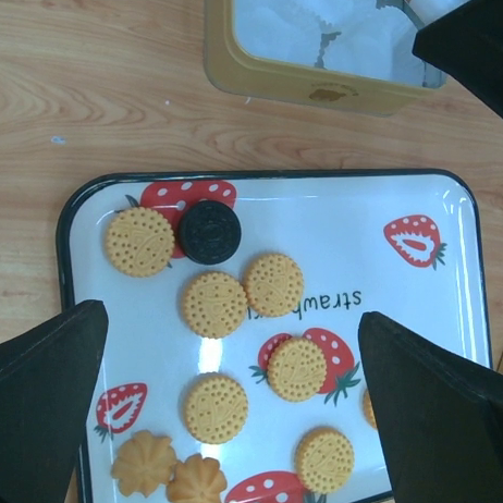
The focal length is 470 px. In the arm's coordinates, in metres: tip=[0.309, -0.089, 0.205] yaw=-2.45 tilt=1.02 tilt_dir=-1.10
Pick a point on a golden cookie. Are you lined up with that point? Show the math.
Golden cookie: pixel (138, 234)
Going straight down, the gripper lands at: (141, 312)
Offset right in the picture ~ -0.006 m
Offset up in the picture ~ 0.053 m
Picture right, in the arm's axes = (cos(yaw), sin(yaw)) = (cos(-2.45), sin(-2.45)) = (-0.770, -0.638)
Picture up, in the arm's axes = (-sin(yaw), cos(yaw)) = (0.638, -0.770)
Move = offset right * picture right + offset up * picture up = -0.006 * (-0.770, -0.638) + 0.053 * (0.638, -0.770) = (0.038, -0.037) m
Target = tip + move = (0.309, -0.089) + (0.038, -0.037) = (0.347, -0.126) m
Length of the move = sqrt(0.038**2 + (-0.037)**2) = 0.053 m
Lined up (within 0.02 m)? 0.053 >= 0.02, so no
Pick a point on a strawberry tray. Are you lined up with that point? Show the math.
Strawberry tray: pixel (376, 231)
Going straight down, the gripper lands at: (141, 312)
Offset right in the picture ~ 0.194 m
Offset up in the picture ~ 0.071 m
Picture right, in the arm's axes = (cos(yaw), sin(yaw)) = (cos(-2.45), sin(-2.45)) = (-0.770, -0.638)
Picture up, in the arm's axes = (-sin(yaw), cos(yaw)) = (0.638, -0.770)
Move = offset right * picture right + offset up * picture up = 0.194 * (-0.770, -0.638) + 0.071 * (0.638, -0.770) = (-0.104, -0.178) m
Target = tip + move = (0.309, -0.089) + (-0.104, -0.178) = (0.205, -0.267) m
Length of the move = sqrt((-0.104)**2 + (-0.178)**2) = 0.206 m
Lined up (within 0.02 m)? 0.206 >= 0.02, so no
